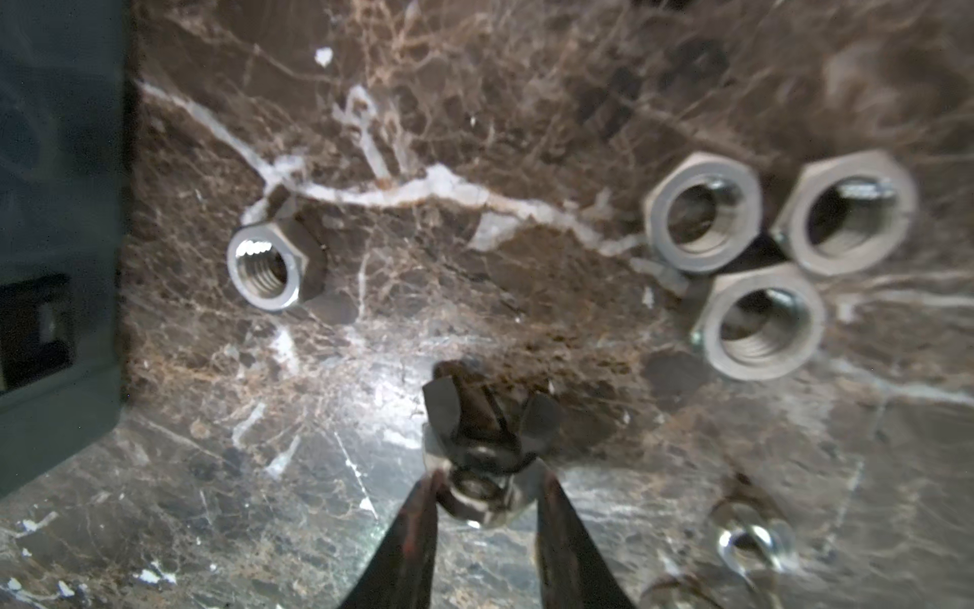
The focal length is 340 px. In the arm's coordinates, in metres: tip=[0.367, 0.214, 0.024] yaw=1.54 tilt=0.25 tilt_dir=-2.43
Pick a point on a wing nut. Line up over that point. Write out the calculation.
Wing nut: at (485, 458)
Where the gripper would land: (487, 496)
Error right in the picture: about -0.001 m
Error up in the picture: about 0.011 m
Picture right, in the arm's axes = (cos(yaw), sin(yaw)) = (cos(1.54), sin(1.54)) = (0.031, 1.000)
Picture up, in the arm's axes = (-sin(yaw), cos(yaw)) = (-1.000, 0.031)
Move = error right * picture right + error up * picture up = -0.001 * (0.031, 1.000) + 0.011 * (-1.000, 0.031) = (-0.011, -0.001) m
Target = tip + move = (0.367, 0.214) + (-0.011, -0.001) = (0.356, 0.213) m
Length of the move = sqrt((-0.011)^2 + (-0.001)^2) = 0.011 m
Lined up to begin with (within 0.02 m)? 0.011 < 0.02, so yes
